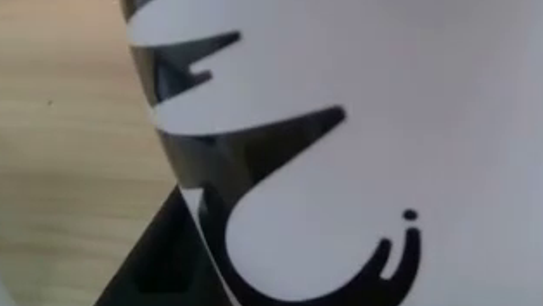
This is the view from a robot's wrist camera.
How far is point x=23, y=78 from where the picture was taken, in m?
It's 0.364m away.
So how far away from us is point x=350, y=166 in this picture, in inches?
The camera is 2.4in from point x=350, y=166.
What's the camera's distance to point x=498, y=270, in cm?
6.3cm from the camera.
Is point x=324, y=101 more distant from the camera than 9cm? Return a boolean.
False
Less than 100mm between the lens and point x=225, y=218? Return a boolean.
True
